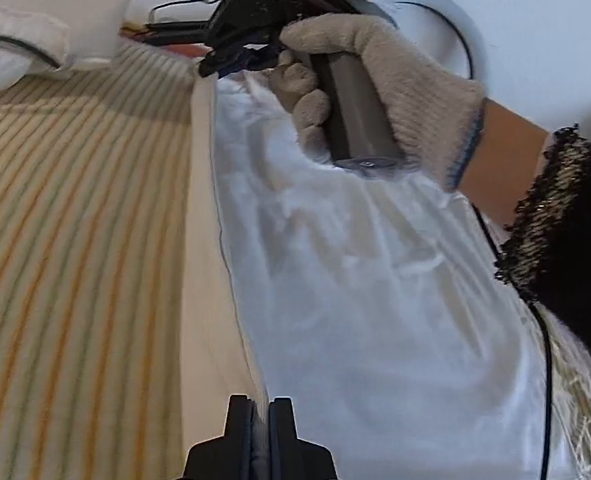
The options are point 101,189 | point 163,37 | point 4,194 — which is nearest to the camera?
point 4,194

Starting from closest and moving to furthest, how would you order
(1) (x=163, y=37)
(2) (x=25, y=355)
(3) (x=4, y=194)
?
(2) (x=25, y=355)
(3) (x=4, y=194)
(1) (x=163, y=37)

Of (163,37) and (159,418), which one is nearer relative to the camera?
(159,418)

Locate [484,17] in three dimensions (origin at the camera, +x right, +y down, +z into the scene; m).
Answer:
(0.285, -0.340, 0.516)

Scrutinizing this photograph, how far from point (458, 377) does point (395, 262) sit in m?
0.098

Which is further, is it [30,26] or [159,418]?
[30,26]

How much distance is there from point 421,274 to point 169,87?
0.907 ft

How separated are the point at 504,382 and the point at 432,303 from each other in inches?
3.32

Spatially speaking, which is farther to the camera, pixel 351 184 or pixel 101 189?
pixel 351 184

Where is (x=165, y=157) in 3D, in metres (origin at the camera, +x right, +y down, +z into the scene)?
(-0.092, -0.062, 0.288)

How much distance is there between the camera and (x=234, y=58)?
30.5 centimetres

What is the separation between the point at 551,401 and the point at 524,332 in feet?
0.246

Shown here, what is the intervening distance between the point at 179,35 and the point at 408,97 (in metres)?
0.380

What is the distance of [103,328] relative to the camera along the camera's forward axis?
16.4 cm

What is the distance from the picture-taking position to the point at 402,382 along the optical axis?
0.734ft

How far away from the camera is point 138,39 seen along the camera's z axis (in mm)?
443

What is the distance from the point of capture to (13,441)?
0.364 ft

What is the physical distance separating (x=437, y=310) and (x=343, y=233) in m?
0.089

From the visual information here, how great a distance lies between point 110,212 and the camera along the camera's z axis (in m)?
0.220

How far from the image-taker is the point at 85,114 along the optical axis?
11.01 inches

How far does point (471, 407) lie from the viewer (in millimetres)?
236

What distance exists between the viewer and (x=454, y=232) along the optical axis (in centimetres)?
42.4

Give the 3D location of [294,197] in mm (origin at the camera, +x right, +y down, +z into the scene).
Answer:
(-1, -31, 308)
